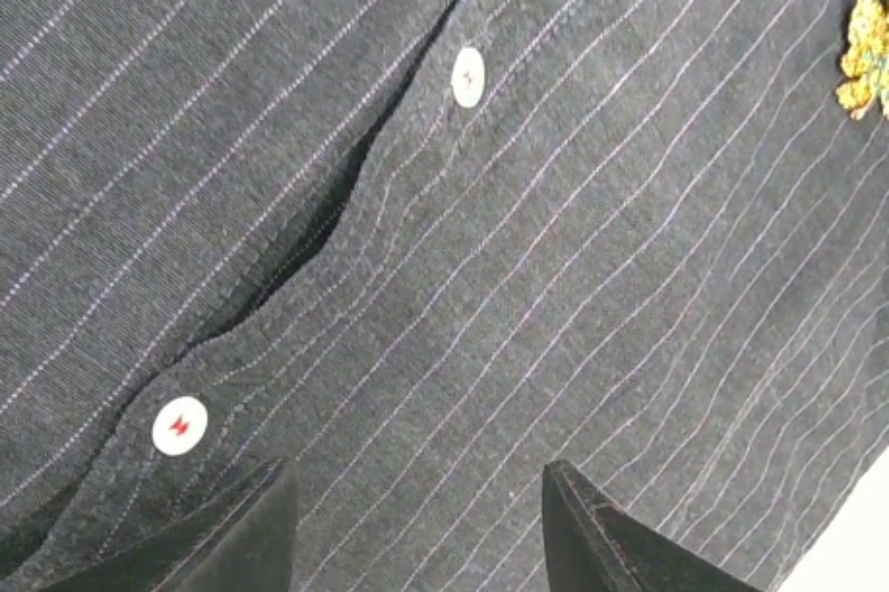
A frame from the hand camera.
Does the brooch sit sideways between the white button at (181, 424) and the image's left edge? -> No.
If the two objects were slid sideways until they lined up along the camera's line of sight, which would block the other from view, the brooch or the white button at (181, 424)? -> The white button.
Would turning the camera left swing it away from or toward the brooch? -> Away from.
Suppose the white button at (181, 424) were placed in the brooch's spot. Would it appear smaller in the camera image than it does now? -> Yes.
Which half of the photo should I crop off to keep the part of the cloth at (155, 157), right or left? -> Right.
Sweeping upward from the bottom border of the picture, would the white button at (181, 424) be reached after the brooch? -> No.
